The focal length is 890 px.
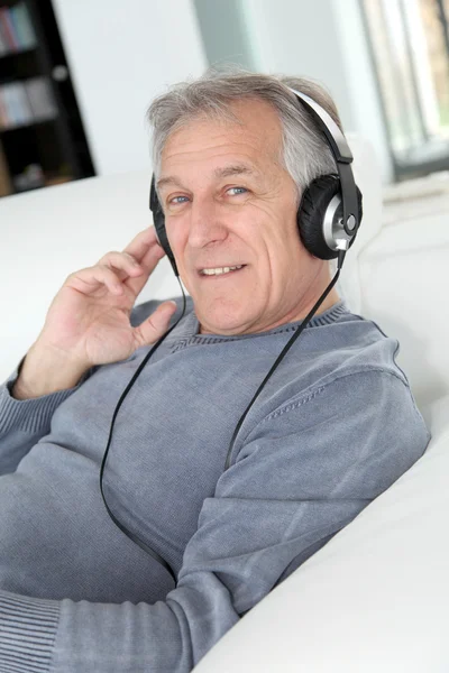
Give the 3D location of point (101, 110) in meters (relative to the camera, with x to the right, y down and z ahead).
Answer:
(-0.65, -1.20, 4.73)

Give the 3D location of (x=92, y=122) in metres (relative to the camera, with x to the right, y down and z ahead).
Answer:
(-0.71, -1.15, 4.78)

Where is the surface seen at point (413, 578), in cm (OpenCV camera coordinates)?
(17, 21, 78)

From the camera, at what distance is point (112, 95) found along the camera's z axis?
4703mm

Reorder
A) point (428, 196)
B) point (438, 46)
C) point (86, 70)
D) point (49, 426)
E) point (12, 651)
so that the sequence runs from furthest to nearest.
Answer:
point (438, 46)
point (86, 70)
point (428, 196)
point (49, 426)
point (12, 651)

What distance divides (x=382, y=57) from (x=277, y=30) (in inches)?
36.5

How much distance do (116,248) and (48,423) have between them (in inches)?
15.7

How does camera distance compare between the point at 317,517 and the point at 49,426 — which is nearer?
the point at 317,517

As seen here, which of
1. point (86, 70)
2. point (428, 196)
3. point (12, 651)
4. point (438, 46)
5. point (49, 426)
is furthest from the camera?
point (438, 46)

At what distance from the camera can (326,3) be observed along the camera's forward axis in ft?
20.7

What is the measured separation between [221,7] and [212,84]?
5.00 m

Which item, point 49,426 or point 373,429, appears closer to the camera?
point 373,429

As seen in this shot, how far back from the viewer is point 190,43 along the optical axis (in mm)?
4703

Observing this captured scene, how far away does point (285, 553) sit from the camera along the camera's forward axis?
3.22 ft

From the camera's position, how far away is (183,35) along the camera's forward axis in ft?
15.3

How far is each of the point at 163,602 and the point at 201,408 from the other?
0.33 metres

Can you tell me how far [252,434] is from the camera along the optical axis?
3.71 ft

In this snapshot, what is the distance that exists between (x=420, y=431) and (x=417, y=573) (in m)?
0.35

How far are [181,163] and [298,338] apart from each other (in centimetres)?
32

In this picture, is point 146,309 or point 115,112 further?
point 115,112

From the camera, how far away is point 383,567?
2.64 ft

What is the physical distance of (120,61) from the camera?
4.61m

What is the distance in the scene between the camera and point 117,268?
157 centimetres
